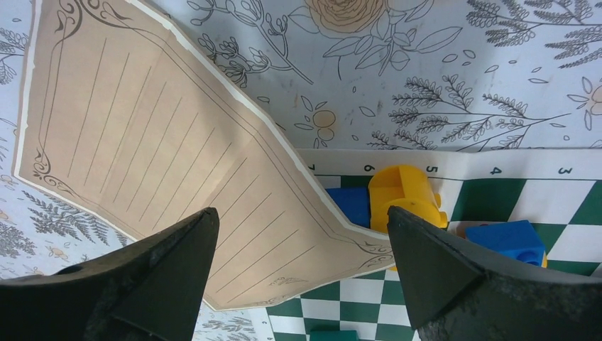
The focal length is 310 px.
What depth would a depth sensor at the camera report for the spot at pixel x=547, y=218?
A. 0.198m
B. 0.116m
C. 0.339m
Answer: A
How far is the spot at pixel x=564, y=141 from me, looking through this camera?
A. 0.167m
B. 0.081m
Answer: A
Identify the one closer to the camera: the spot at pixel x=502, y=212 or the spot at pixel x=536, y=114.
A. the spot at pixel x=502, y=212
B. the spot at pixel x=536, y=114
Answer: B
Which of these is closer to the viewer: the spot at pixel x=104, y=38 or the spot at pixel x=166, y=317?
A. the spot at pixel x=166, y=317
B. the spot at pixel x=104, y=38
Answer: A
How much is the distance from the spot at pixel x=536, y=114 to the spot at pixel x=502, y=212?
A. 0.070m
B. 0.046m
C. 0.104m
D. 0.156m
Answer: A
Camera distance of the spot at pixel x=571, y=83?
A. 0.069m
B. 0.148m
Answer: B
